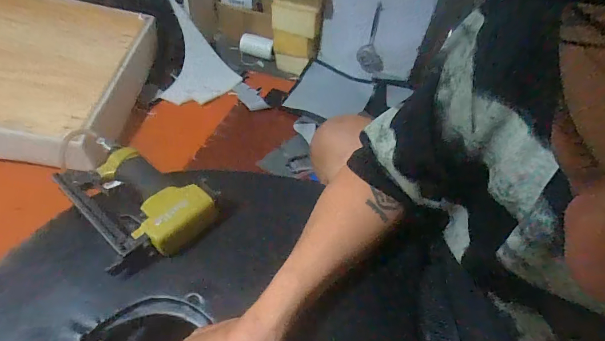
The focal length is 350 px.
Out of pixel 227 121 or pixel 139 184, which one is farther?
pixel 227 121

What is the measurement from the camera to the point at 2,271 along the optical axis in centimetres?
40.1

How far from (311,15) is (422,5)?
38.0 centimetres

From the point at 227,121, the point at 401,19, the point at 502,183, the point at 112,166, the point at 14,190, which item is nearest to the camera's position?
the point at 502,183

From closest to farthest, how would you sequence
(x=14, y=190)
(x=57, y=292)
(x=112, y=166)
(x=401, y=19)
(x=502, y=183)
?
(x=502, y=183)
(x=57, y=292)
(x=112, y=166)
(x=14, y=190)
(x=401, y=19)

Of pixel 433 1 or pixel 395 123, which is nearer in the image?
pixel 395 123

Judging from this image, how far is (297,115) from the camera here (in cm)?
114.1

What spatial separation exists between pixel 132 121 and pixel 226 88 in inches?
12.43

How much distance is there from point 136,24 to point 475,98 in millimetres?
1091

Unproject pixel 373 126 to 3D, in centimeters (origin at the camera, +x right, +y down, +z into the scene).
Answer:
(8.2, -5.1, 41.0)

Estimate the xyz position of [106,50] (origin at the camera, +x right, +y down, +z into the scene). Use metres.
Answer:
(-0.552, -0.339, 0.999)

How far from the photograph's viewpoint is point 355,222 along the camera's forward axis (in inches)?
14.83

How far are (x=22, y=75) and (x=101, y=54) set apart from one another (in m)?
0.193

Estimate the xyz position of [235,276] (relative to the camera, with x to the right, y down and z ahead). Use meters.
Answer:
(-0.081, 0.128, 0.429)

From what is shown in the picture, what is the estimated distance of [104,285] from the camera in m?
0.386

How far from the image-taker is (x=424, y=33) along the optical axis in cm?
123.4

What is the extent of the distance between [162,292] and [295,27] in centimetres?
101.2

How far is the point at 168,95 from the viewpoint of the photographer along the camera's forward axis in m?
1.178

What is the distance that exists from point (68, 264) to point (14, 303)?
0.193 feet

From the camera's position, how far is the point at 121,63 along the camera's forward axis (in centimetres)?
100.5

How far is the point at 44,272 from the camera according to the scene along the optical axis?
0.397m

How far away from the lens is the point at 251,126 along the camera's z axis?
1.103m

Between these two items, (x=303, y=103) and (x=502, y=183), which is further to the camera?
(x=303, y=103)
